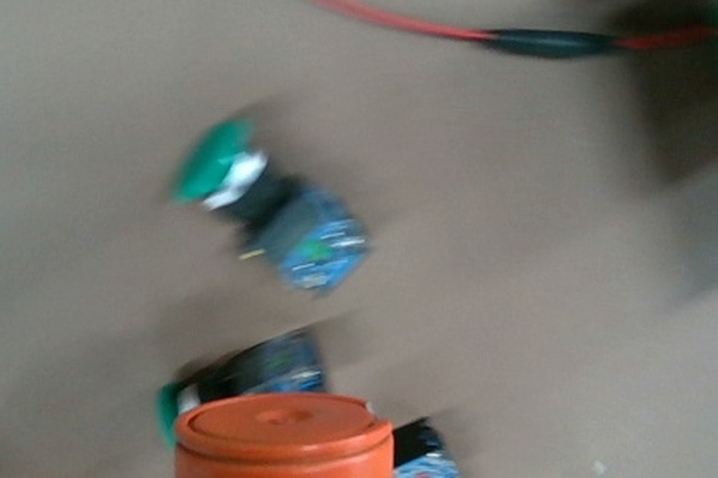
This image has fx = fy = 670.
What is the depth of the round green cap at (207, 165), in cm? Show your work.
Real span: about 3.9 cm
Endpoints: (184, 201), (239, 118)
Span in pixels = sqrt((239 - 184)^2 + (201 - 118)^2) = 100 px
Distance = focal length * real span / span in pixels = 670 * 3.9 / 100 = 26.1 cm
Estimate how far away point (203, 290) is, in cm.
30.9
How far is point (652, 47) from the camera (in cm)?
28.9
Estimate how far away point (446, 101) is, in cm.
28.7
